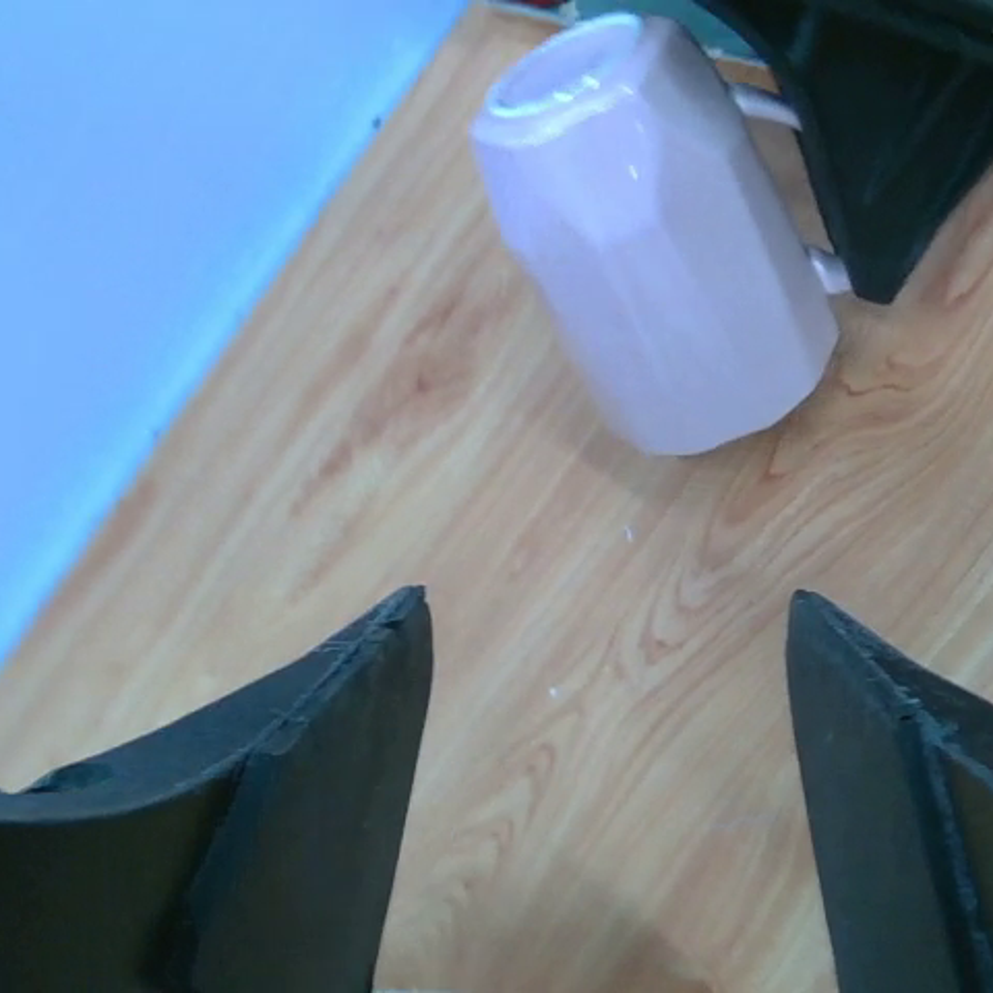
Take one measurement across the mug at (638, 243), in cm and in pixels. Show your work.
Real size ≈ 6.9 cm
Edge pixels: (543, 296), (768, 172)
Size in pixels = √((768 − 543)² + (296 − 172)²) = 257 px
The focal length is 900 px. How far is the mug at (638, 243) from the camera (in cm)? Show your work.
Distance from the camera = focal length × real size ÷ size in pixels = 900 × 6.9 ÷ 257 = 24.2 cm
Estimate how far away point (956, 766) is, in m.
0.08
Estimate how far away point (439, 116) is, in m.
0.48
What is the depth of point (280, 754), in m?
0.08
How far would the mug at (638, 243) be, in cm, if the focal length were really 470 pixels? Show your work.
Distance from the camera = focal length × real size ÷ size in pixels = 470 × 6.9 ÷ 257 = 12.6 cm
